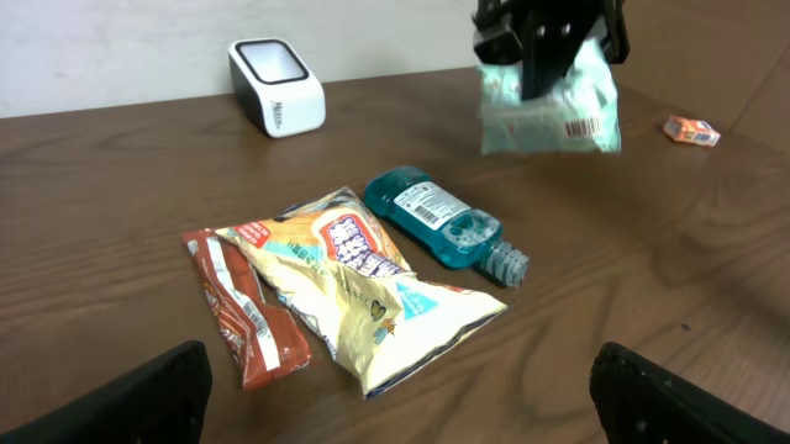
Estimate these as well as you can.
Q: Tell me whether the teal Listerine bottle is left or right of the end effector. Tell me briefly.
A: From what I can see, right.
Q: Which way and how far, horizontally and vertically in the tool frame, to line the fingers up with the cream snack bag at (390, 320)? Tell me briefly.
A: You'd move 0.4 centimeters to the left and 8.9 centimeters down.
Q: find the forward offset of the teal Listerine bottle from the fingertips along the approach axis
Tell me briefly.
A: The teal Listerine bottle is 25.6 centimeters ahead.
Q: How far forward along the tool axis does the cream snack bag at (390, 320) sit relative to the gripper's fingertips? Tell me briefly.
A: Looks like 12.3 centimeters.
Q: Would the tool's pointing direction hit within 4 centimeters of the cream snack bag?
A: no
